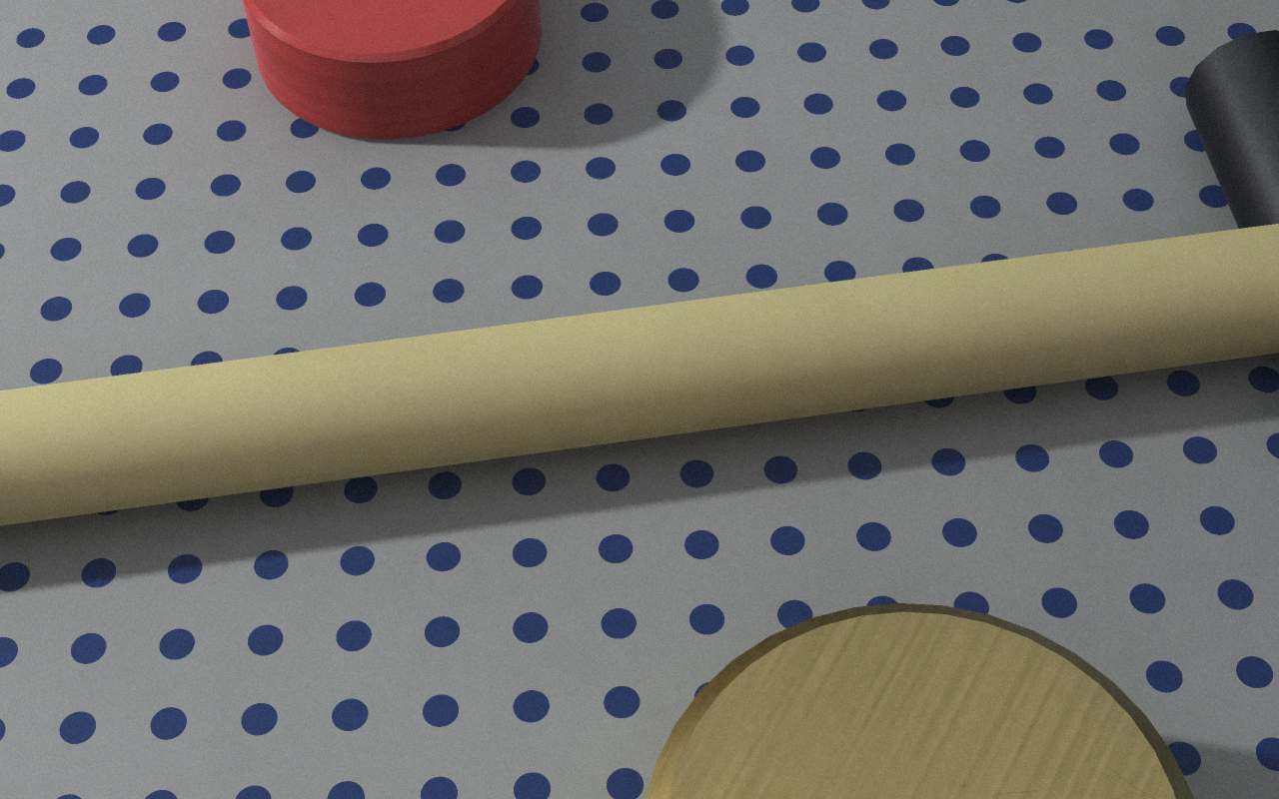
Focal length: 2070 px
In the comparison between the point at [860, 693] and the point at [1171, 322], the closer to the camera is the point at [860, 693].
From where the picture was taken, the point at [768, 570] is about 14.8 inches away.
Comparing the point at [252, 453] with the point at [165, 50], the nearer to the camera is the point at [252, 453].
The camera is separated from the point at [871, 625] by 13.0 inches.
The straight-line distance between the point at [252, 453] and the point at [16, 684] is 2.3 inches.
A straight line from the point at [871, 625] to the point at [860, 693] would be 0.5 inches long.
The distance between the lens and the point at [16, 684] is 14.4 inches.
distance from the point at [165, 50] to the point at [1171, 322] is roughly 9.0 inches
